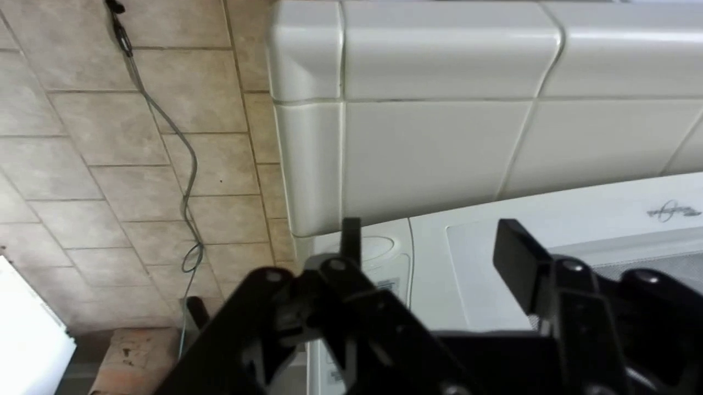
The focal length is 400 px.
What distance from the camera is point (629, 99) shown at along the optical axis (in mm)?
326

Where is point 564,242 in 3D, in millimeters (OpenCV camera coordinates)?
(174, 36, 334)

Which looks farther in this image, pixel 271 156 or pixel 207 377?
pixel 271 156

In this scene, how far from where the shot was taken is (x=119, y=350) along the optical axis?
224.7 cm

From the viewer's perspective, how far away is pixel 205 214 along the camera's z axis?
68.48 inches

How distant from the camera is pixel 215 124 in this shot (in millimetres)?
1419

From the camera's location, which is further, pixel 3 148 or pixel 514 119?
pixel 3 148

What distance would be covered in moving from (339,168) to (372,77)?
0.091 m

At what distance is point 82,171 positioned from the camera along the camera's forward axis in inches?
60.60

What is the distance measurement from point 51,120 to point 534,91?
5.219 ft

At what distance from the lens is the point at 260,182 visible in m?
1.625

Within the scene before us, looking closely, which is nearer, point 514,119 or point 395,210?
point 514,119

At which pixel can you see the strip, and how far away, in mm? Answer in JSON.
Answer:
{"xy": [388, 263], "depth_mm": 350}

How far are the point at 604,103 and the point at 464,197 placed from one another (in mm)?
139

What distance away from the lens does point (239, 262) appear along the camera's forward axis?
6.519 feet

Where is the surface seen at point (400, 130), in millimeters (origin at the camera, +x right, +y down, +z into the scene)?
(38, -56, 331)

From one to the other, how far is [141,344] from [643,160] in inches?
100.70

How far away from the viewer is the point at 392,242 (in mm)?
364
